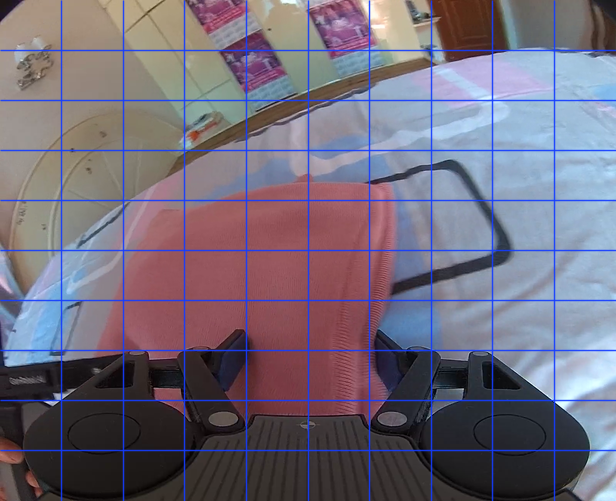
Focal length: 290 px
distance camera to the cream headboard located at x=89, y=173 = 1.16 m
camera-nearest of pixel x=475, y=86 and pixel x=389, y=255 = pixel x=389, y=255
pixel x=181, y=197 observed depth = 0.39 m
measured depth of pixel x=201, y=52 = 1.68 m
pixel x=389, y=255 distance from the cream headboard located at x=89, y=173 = 1.67 m
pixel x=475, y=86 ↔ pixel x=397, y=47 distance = 2.13 m
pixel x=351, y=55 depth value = 1.76 m
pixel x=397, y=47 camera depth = 1.68 m
